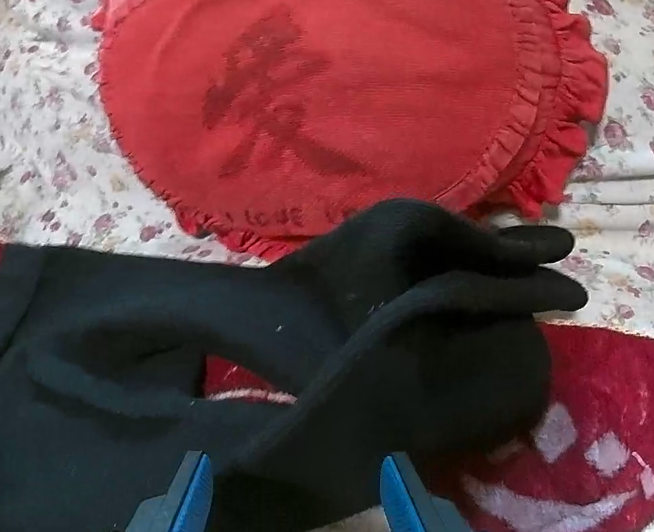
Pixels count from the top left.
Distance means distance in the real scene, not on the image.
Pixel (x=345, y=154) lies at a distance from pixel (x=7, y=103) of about 0.629 m.
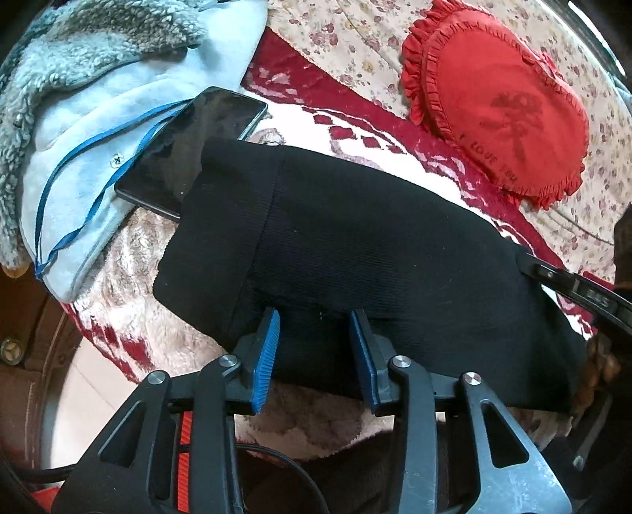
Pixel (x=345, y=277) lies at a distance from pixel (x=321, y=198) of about 0.046 m.
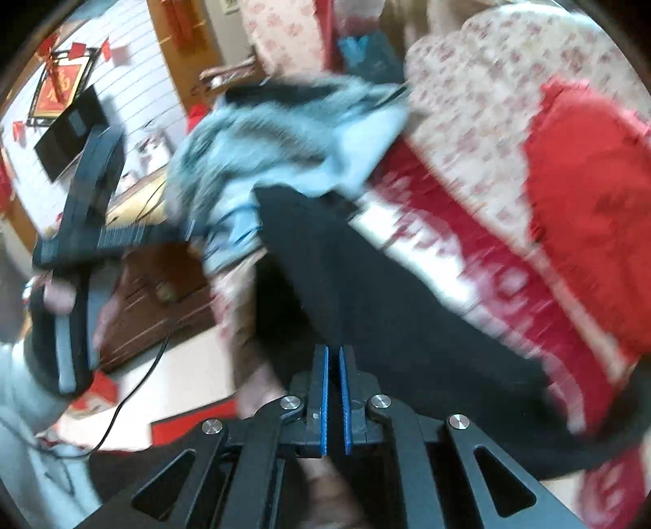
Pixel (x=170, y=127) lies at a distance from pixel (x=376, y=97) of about 1.454 m.
